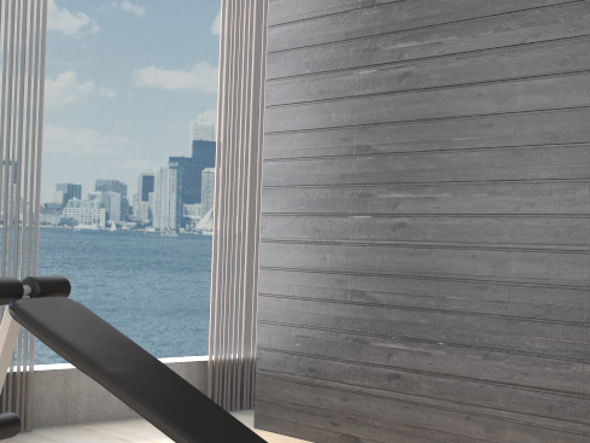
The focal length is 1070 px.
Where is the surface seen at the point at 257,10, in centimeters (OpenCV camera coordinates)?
(-19, -110, 566)

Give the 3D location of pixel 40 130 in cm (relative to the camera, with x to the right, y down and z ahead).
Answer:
(-112, -40, 492)

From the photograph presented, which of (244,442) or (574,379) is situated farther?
(574,379)

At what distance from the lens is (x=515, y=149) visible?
391 cm

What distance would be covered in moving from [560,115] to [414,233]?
84cm

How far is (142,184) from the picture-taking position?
34.0 m

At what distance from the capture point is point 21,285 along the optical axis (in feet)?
10.8

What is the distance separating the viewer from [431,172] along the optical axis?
4.24 meters

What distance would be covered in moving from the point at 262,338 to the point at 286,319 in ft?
0.67

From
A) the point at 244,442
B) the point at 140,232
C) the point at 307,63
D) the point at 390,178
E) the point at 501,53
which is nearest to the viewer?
the point at 244,442

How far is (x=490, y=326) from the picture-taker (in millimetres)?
3965

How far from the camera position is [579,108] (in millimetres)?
3694

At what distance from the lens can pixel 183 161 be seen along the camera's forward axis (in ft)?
112

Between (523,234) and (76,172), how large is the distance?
101 feet

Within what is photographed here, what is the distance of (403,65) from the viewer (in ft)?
14.4

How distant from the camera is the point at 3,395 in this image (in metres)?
4.86

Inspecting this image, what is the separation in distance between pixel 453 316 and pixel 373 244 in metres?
0.55

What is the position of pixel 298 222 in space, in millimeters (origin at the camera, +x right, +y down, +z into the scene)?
(19, 6, 4887)

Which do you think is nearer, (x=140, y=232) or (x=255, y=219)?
(x=255, y=219)

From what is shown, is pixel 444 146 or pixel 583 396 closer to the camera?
pixel 583 396

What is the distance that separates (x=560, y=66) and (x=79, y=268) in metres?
30.9

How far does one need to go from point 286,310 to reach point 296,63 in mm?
1134

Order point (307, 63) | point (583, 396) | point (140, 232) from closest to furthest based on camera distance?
point (583, 396) → point (307, 63) → point (140, 232)
